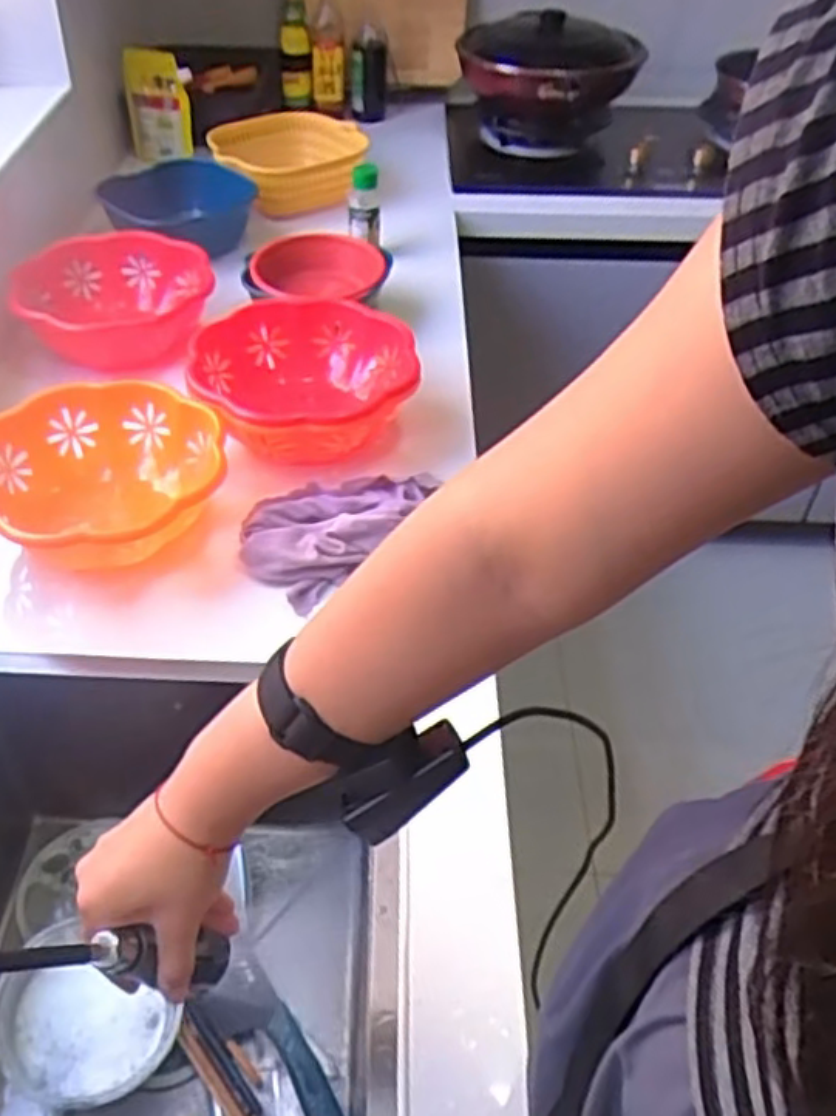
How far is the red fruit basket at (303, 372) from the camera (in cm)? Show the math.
Opposite edges: (186, 381), (420, 381)
Real size ~ 26.6 cm
Apparent size = 420 - 186 = 234 px
Focal length ~ 920 px
Depth = focal length * real size / apparent size = 920 * 26.6 / 234 = 104.6 cm
